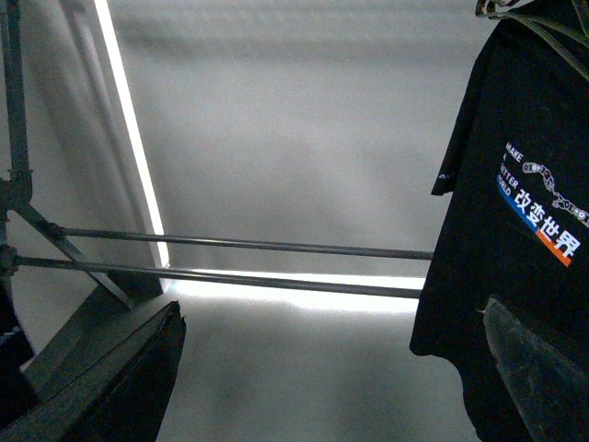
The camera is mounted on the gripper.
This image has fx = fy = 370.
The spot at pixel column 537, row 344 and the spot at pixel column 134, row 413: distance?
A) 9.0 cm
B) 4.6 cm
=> A
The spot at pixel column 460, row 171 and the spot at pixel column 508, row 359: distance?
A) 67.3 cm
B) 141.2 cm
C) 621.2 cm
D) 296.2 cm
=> A
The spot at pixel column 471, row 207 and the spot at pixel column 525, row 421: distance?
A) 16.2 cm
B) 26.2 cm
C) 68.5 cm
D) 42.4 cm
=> C
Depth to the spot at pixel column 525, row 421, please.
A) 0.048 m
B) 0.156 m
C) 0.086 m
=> C
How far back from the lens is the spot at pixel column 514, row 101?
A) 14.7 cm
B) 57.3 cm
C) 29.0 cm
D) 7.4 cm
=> B
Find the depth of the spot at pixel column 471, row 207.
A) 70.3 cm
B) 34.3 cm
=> A
